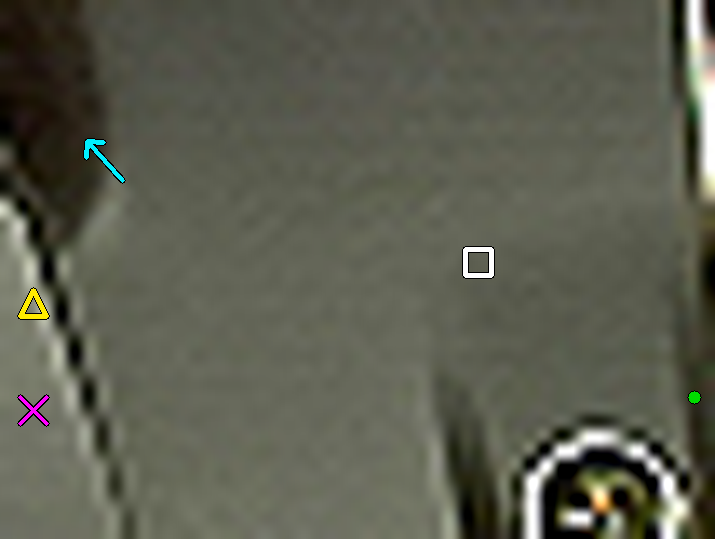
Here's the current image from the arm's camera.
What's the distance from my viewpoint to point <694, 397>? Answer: 453 millimeters
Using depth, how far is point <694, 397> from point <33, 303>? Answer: 244 millimeters
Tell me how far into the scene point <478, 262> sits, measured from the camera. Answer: 442 millimeters
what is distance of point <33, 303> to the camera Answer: 467 millimeters
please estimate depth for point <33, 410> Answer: 483 millimeters
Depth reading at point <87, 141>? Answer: 422 millimeters
